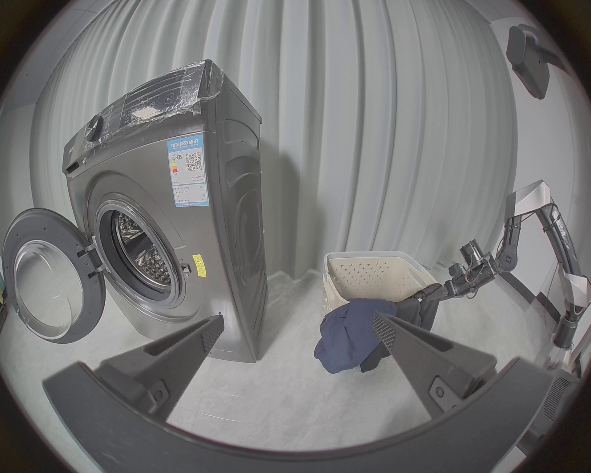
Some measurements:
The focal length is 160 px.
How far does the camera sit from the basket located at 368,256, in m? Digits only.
0.629
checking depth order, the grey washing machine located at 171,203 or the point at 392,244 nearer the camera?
grey washing machine located at 171,203
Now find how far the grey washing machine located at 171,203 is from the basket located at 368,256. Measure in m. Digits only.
0.670
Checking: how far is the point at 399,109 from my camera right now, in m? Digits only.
0.628
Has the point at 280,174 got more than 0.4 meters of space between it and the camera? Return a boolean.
true
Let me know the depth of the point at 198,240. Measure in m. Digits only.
0.268
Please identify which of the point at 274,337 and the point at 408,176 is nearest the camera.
point at 274,337
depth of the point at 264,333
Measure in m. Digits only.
0.648
